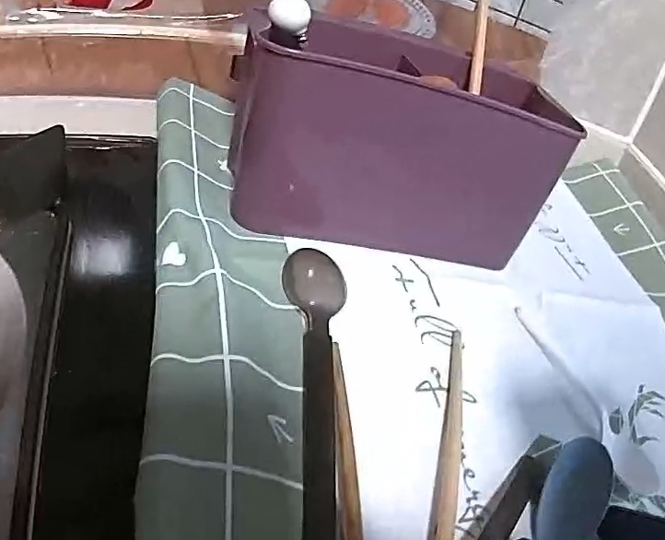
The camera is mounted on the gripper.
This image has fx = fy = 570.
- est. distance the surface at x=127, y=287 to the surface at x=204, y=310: 4.2 centimeters.
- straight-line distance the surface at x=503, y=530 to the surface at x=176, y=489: 13.7 centimeters.
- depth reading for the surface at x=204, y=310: 23.1 centimeters.
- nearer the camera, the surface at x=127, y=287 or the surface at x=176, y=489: The surface at x=176, y=489.
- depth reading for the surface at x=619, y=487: 25.3 centimeters.
